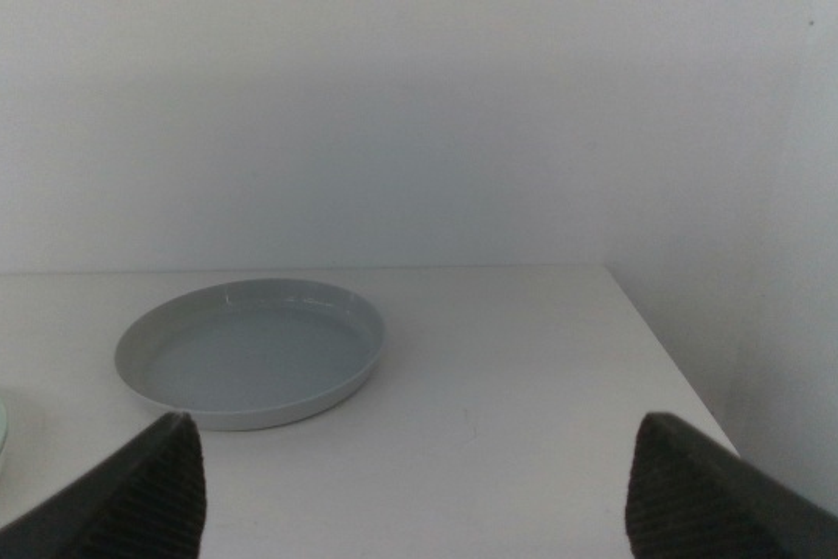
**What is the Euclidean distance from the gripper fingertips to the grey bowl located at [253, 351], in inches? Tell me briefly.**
Measured from the fingertips, the grey bowl located at [253, 351] is 15.8 in away.

